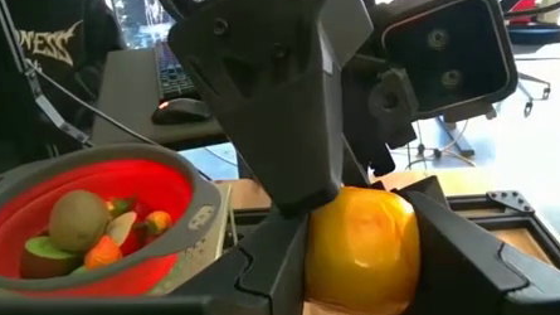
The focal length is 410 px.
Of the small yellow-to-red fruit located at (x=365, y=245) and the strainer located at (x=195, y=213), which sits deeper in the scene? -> strainer
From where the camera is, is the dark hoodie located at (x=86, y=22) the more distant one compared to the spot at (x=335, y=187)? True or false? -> True
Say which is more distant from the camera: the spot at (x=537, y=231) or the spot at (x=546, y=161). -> spot at (x=546, y=161)
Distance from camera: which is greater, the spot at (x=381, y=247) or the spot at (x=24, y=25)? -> spot at (x=24, y=25)
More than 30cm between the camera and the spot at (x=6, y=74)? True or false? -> True
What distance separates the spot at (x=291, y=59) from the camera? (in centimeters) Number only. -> 10.5
